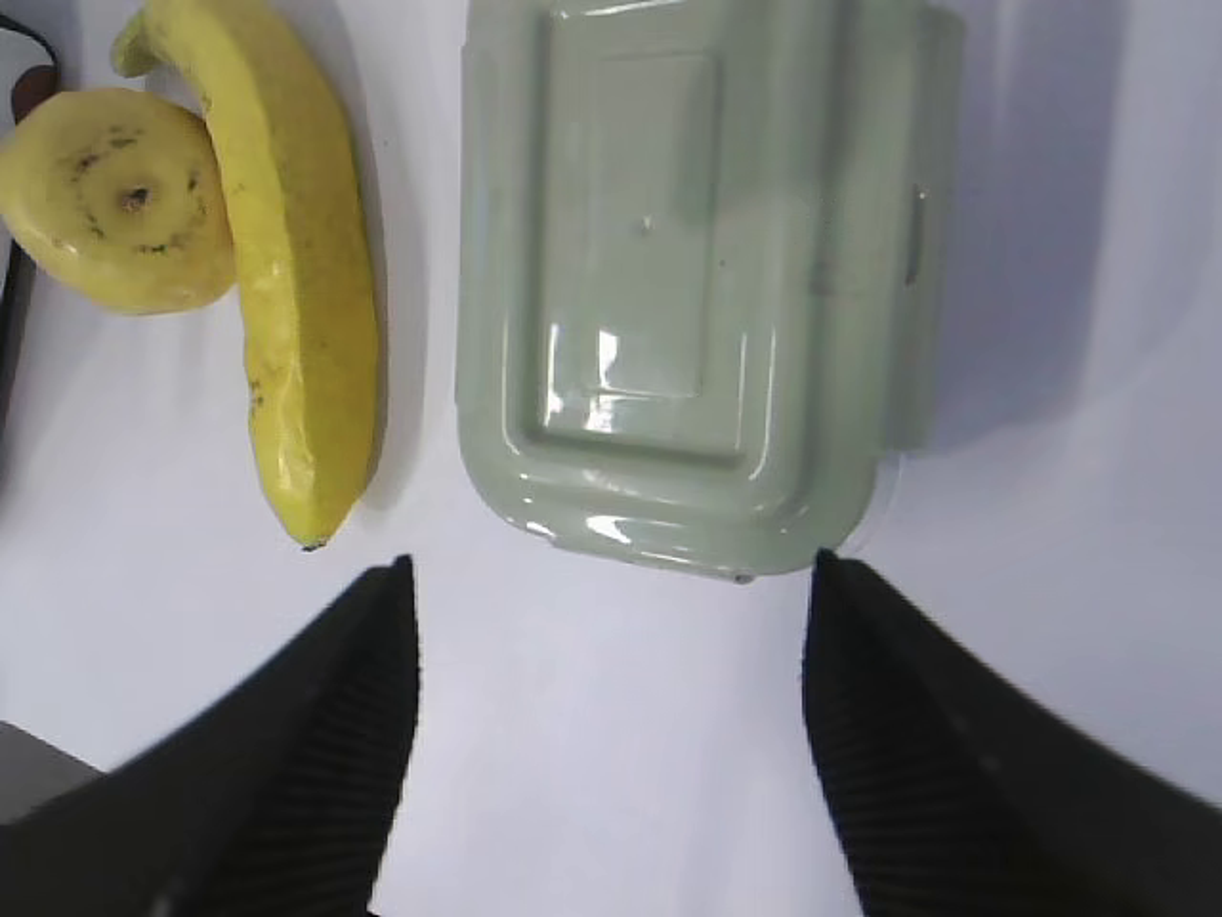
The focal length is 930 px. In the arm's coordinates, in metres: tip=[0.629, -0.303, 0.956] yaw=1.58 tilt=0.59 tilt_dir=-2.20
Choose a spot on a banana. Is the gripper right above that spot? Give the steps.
Banana: at (289, 289)
Spot straight below the gripper: (773, 521)
Offset right in the image ≈ -0.154 m
Offset up in the image ≈ 0.051 m
Image right, in the arm's axes = (cos(yaw), sin(yaw)) = (cos(1.58), sin(1.58)) = (-0.009, 1.000)
Image up, in the arm's axes = (-sin(yaw), cos(yaw)) = (-1.000, -0.009)
Move = offset right · image right + offset up · image up = -0.154 · (-0.009, 1.000) + 0.051 · (-1.000, -0.009) = (-0.050, -0.154) m
New position = tip + move = (0.629, -0.303) + (-0.050, -0.154) = (0.579, -0.457) m
Distance to move = √((-0.050)² + (-0.154)²) = 0.162 m
Lined up (within 0.02 m)? 0.162 ≥ 0.02, so no
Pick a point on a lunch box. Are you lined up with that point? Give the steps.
Lunch box: at (695, 289)
Spot straight below the gripper: (773, 521)
Offset right in the image ≈ -0.017 m
Offset up in the image ≈ 0.046 m
Image right, in the arm's axes = (cos(yaw), sin(yaw)) = (cos(1.58), sin(1.58)) = (-0.009, 1.000)
Image up, in the arm's axes = (-sin(yaw), cos(yaw)) = (-1.000, -0.009)
Move = offset right · image right + offset up · image up = -0.017 · (-0.009, 1.000) + 0.046 · (-1.000, -0.009) = (-0.046, -0.017) m
New position = tip + move = (0.629, -0.303) + (-0.046, -0.017) = (0.583, -0.320) m
Distance to move = √((-0.046)² + (-0.017)²) = 0.049 m
Lined up (within 0.02 m)? 0.049 ≥ 0.02, so no
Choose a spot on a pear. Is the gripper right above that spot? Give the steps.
Pear: at (117, 201)
Spot straight below the gripper: (773, 521)
Offset right in the image ≈ -0.201 m
Offset up in the image ≈ 0.077 m
Image right, in the arm's axes = (cos(yaw), sin(yaw)) = (cos(1.58), sin(1.58)) = (-0.009, 1.000)
Image up, in the arm's axes = (-sin(yaw), cos(yaw)) = (-1.000, -0.009)
Move = offset right · image right + offset up · image up = -0.201 · (-0.009, 1.000) + 0.077 · (-1.000, -0.009) = (-0.075, -0.202) m
New position = tip + move = (0.629, -0.303) + (-0.075, -0.202) = (0.554, -0.505) m
Distance to move = √((-0.075)² + (-0.202)²) = 0.215 m
Lined up (within 0.02 m)? 0.215 ≥ 0.02, so no
